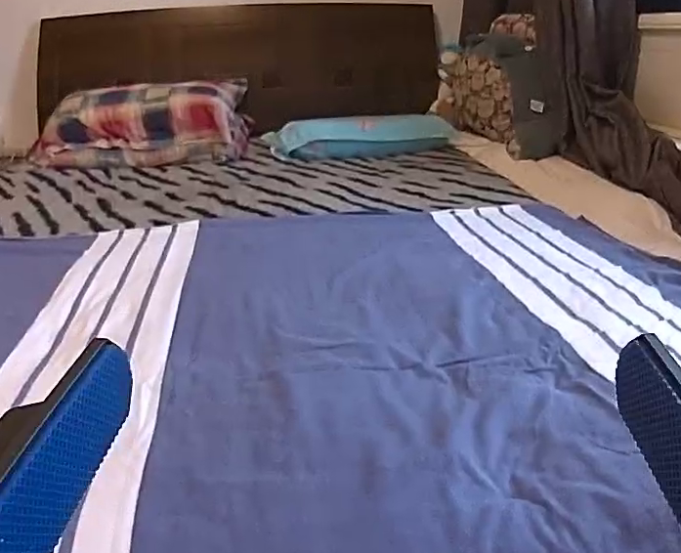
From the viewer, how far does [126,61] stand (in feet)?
6.424

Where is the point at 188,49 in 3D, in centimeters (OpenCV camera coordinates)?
(-54.9, -78.7, 198.0)

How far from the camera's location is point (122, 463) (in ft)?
1.538

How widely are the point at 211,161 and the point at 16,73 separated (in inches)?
40.03

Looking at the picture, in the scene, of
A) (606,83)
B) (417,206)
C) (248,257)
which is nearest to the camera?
(248,257)

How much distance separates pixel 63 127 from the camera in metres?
1.692

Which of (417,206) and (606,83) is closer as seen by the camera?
(417,206)

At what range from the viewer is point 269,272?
901 millimetres

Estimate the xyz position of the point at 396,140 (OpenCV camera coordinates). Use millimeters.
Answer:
(167, -407, 1772)

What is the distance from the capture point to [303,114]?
207.5cm

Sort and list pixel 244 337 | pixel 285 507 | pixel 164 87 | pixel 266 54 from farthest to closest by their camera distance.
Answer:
pixel 266 54, pixel 164 87, pixel 244 337, pixel 285 507

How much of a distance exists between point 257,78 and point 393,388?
5.517ft

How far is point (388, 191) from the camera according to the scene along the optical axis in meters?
1.413

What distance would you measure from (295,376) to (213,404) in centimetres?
9.0

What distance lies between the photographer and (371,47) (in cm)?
206.6

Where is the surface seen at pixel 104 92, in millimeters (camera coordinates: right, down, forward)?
(-771, -570, 1778)

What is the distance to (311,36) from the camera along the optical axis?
2029mm

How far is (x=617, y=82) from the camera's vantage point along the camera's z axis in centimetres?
145.5

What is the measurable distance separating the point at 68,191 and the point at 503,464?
1345 millimetres

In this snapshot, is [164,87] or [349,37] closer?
[164,87]

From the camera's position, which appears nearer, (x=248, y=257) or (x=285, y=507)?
(x=285, y=507)

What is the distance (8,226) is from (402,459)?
3.528 ft

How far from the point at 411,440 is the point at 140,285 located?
19.97 inches
